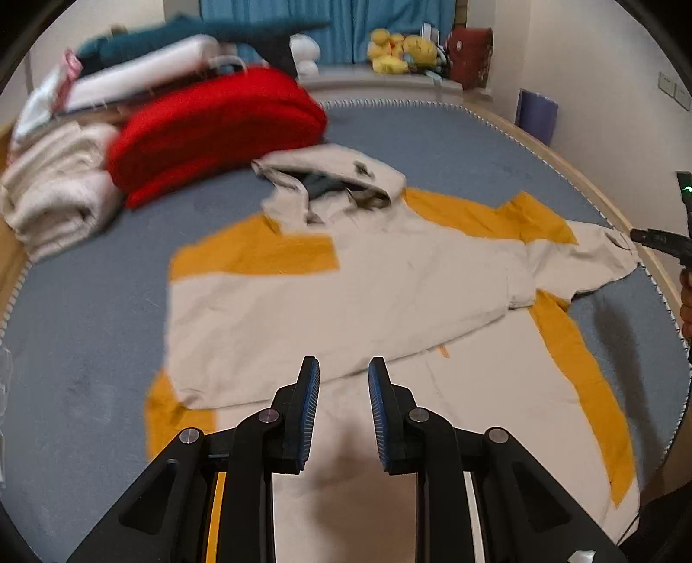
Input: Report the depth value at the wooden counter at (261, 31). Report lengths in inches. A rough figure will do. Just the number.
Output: not in view
Input: Can you see the jacket? Write 1 for yes and 0 for no.
Output: 1
Input: How far does the spot at pixel (420, 201) lie from the point of view of this shot? Report lengths in inches. A rough figure will do. Just the number.
Output: 18
